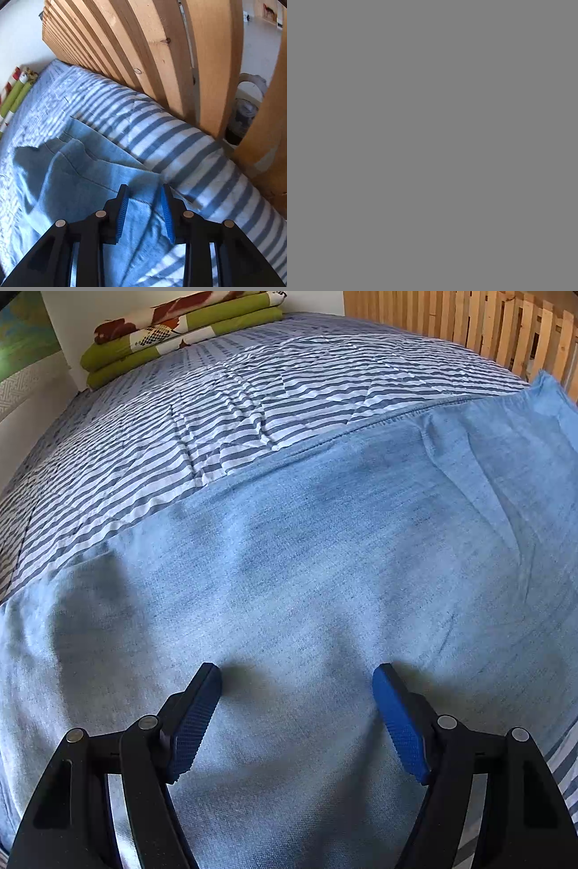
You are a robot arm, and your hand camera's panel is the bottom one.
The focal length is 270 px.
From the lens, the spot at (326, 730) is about 11.3 cm away.
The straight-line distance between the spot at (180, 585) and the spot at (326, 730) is 11.7 cm.
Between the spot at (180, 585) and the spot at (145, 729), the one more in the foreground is the spot at (145, 729).
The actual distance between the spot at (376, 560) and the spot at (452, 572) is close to 4.8 cm.
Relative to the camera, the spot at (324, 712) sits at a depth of 11.7 cm.
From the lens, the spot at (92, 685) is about 13.0 cm away.
